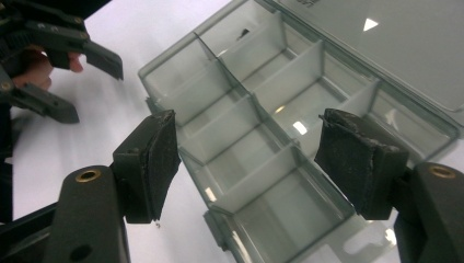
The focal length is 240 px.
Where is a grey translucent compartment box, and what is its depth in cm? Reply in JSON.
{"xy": [250, 77], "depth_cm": 22.5}
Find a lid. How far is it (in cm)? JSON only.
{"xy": [403, 35], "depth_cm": 19.2}
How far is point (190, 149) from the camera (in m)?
0.175
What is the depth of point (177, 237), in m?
0.182
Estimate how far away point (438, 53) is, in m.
0.177
